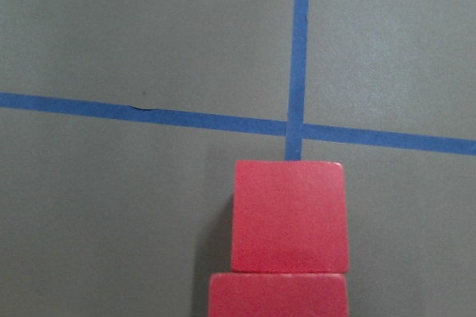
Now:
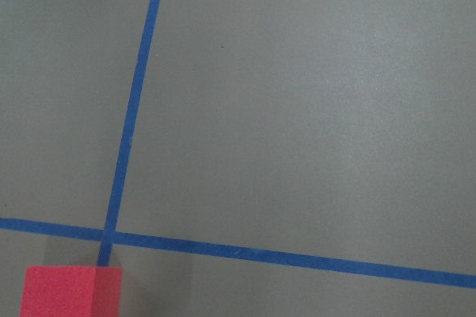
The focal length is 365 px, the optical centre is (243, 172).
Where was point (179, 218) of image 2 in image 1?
[388, 106]
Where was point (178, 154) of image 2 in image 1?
[373, 31]
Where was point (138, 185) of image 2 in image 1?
[327, 67]
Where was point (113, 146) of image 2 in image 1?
[285, 20]
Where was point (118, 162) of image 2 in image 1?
[294, 39]
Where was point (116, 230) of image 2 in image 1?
[305, 122]
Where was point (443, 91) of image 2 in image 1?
out of view
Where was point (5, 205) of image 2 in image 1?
[145, 92]
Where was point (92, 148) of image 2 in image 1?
[257, 23]
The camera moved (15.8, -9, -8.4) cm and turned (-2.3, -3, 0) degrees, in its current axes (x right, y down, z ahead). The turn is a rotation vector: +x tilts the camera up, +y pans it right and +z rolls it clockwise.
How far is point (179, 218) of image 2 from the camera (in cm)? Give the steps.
In image 1: (388, 106)
Lens distortion: small
Corrected for the turn = (388, 106) rotated by (2.3, 3, 0) degrees = (412, 89)
Parallax in x = 412 − 179 = 233 px
Pixels from centre = 412 − 243 = 169 px
Depth = (focal length × move right − pixels from centre × move ahead) ÷ parallax = (365 × 15.8 − 169 × (-8.4)) ÷ 233 = (5767 − (-1419.6)) ÷ 233 = 7186.6 ÷ 233 = 30.8 cm
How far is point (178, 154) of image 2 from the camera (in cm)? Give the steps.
In image 1: (373, 31)
Lens distortion: small
Corrected for the turn = (373, 31) rotated by (2.3, 3, 0) degrees = (397, 11)
Parallax in x = 397 − 178 = 219 px
Pixels from centre = 397 − 243 = 154 px
Depth = (focal length × move right − pixels from centre × move ahead) ÷ parallax = (365 × 15.8 − 154 × (-8.4)) ÷ 219 = (5767 − (-1293.6)) ÷ 219 = 7060.6 ÷ 219 = 32.2 cm
